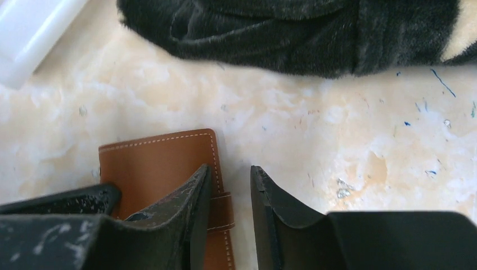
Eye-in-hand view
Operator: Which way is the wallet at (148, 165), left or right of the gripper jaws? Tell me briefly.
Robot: The wallet at (148, 165) lies to the gripper's left.
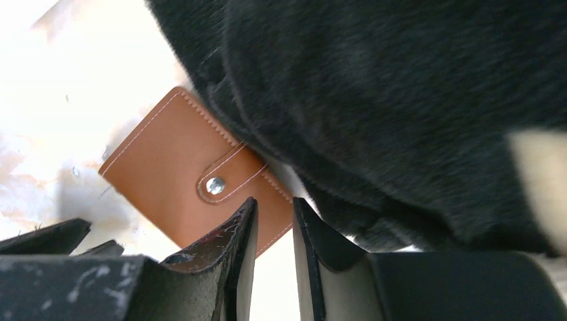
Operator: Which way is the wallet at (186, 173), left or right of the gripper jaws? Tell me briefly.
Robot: The wallet at (186, 173) lies to the gripper's left.
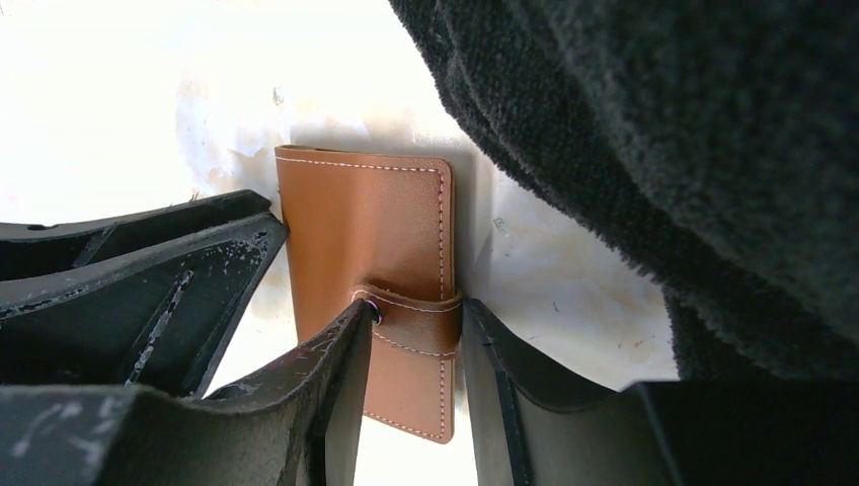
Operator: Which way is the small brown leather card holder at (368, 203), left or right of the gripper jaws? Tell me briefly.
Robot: The small brown leather card holder at (368, 203) lies to the gripper's left.
